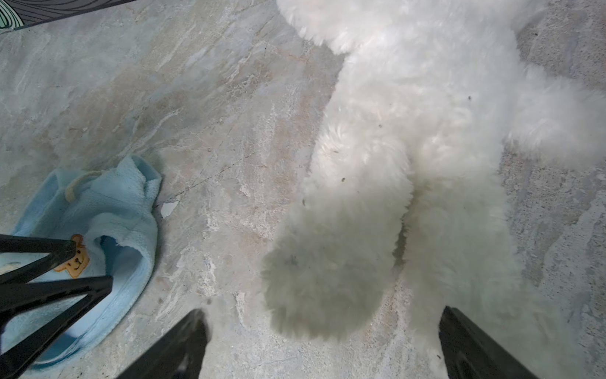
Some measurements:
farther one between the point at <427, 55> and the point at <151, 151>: The point at <151, 151>.
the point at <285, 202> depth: 222 mm.
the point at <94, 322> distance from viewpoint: 235 mm.
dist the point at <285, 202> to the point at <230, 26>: 235 mm.
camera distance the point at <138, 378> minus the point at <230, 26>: -248 mm.
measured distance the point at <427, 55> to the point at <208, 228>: 216 mm.
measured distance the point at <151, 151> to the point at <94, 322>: 160 mm.
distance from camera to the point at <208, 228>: 240 mm.
